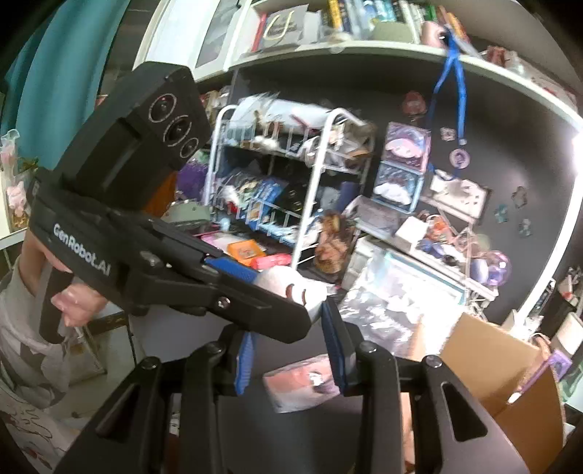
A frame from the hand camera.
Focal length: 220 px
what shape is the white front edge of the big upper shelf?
A curved arc
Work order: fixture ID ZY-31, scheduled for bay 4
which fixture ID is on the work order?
ZY-31
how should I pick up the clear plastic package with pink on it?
Grip it lightly by an edge so the thin plastic doesn't get crushed.
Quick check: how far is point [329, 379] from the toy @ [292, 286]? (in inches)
roughly 8.8 inches
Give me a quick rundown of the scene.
A cluttered desk area with a dark back panel, a white-edged shelf above and a white wire rack full of small items. A black device reaches in from the left with a hand behind it, and there are black jaws or legs at the bottom. An open cardboard box sits at the lower right, and clear plastic packaging lies near the middle.
